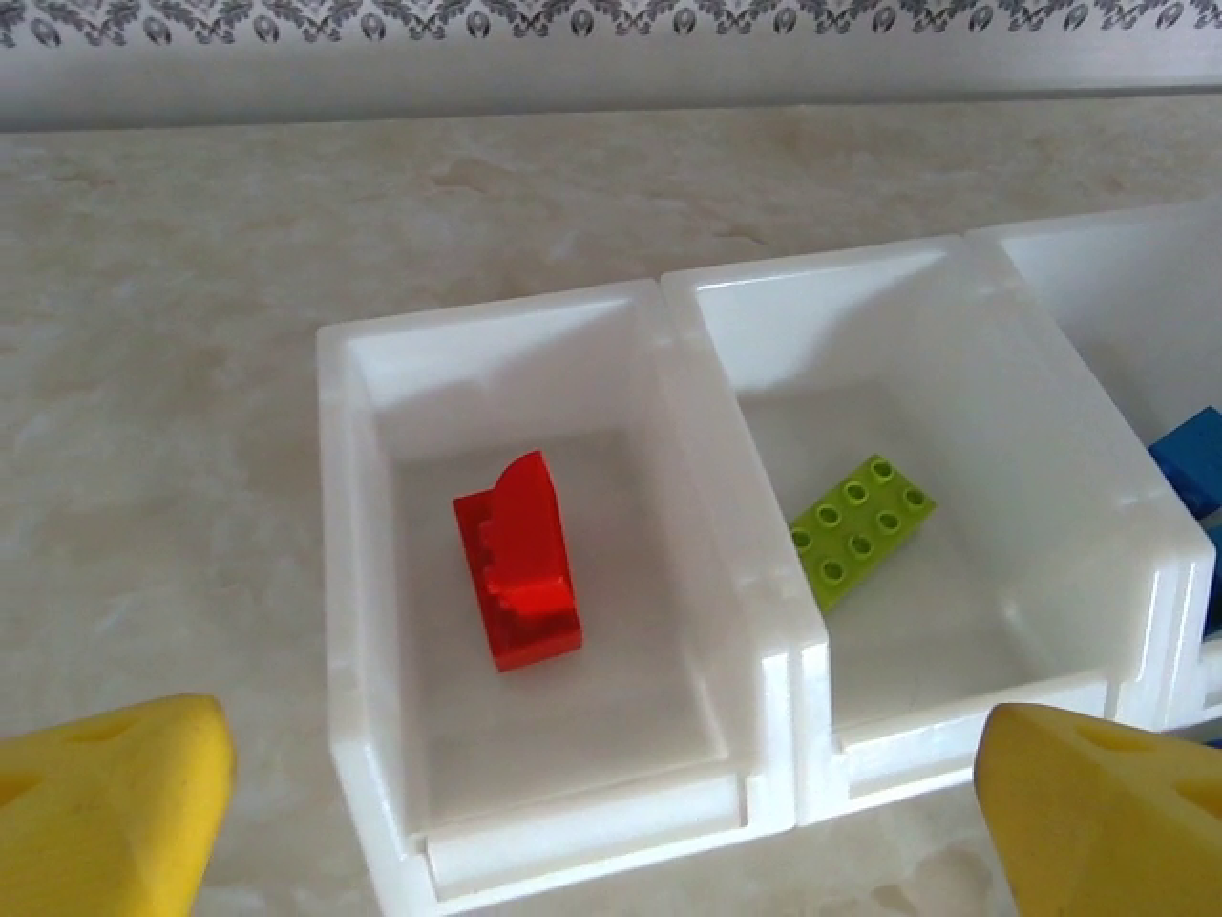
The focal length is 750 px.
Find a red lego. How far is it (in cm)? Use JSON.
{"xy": [520, 560], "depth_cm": 23.7}
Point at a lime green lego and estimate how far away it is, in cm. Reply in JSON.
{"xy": [862, 530], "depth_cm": 27.8}
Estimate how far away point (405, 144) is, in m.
0.43
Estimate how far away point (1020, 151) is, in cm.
44.5
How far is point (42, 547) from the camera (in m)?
0.29
